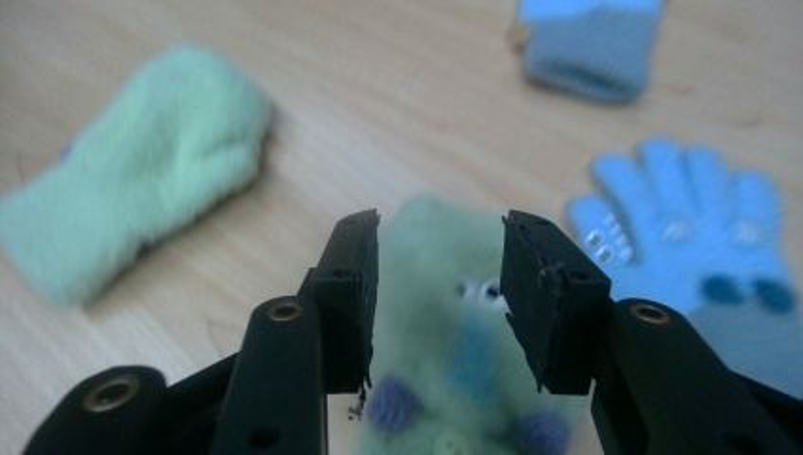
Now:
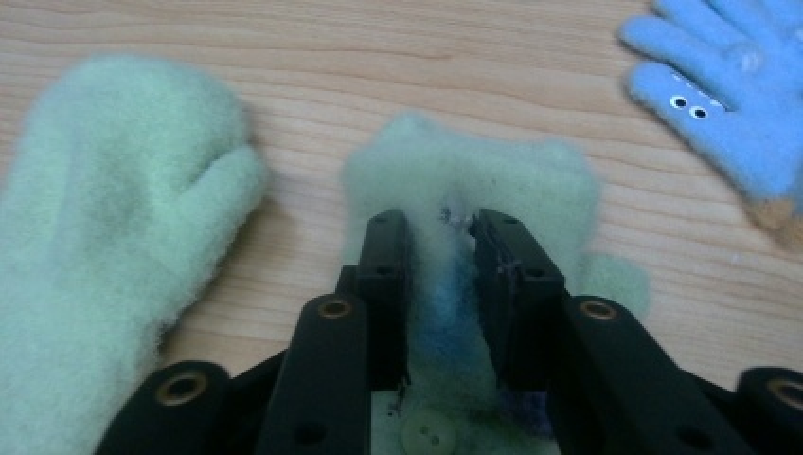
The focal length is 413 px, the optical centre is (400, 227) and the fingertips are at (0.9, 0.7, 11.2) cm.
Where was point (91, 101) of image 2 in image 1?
[170, 78]
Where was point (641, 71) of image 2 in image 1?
[584, 200]
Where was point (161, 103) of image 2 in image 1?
[210, 94]
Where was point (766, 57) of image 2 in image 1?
[693, 233]
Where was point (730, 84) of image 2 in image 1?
[647, 241]
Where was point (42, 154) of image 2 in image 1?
[130, 101]
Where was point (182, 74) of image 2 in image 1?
[233, 78]
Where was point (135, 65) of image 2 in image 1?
[207, 61]
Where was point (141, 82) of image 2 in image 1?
[205, 75]
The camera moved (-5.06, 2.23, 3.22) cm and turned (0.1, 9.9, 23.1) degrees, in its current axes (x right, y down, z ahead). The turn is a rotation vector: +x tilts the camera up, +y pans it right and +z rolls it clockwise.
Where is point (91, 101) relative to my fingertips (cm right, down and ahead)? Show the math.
Match in image 1: (170, 78)
Lens distortion: small
Without the rotation = (170, 78) rotated by (-0.1, -9.9, -23.1) degrees = (19, 190)
Parallax in y = 190 - 101 = 89 px
Pixels from centre = 190 - 227 = -37 px
Depth = (focal length * move down - pixels from centre * move ahead) / parallax = (413 * 2.23 - (-37) * 3.22) / 89 = (920.99 - (-119.14)) / 89 = 1040.13 / 89 = 11.7 cm
Right of the camera = (x - centre x) * depth / focal length = (91 - 400) * 11.7 / 413 = -8.8 cm
Down from the camera = (y - centre y) * depth / focal length = (101 - 227) * 11.7 / 413 = -3.6 cm
Offset = (right, down, depth) - fingertips = (-8.8, -3.6, 11.7) - (0.9, 0.7, 11.2) = (-9.7, -4.3, 0.5) cm
Between the fingers? no
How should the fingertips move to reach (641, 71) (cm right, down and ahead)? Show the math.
Match in image 1: (584, 200)
Lens distortion: small
Without the rotation = (584, 200) rotated by (-0.1, -9.9, -23.1) degrees = (482, 150)
Parallax in x = 482 - 641 = -159 px
Pixels from centre = 482 - 400 = 82 px
Depth = (focal length * move right - pixels from centre * move ahead) / parallax = (413 * (-5.06) - 82 * 3.22) / (-159) = (-2089.78 - 264.04) / (-159) = -2353.82 / (-159) = 14.8 cm
Right of the camera = (x - centre x) * depth / focal length = (641 - 400) * 14.8 / 413 = 8.6 cm
Down from the camera = (y - centre y) * depth / focal length = (71 - 227) * 14.8 / 413 = -5.6 cm
Offset = (right, down, depth) - fingertips = (8.6, -5.6, 14.8) - (0.9, 0.7, 11.2) = (7.7, -6.3, 3.6) cm
Between the fingers? no
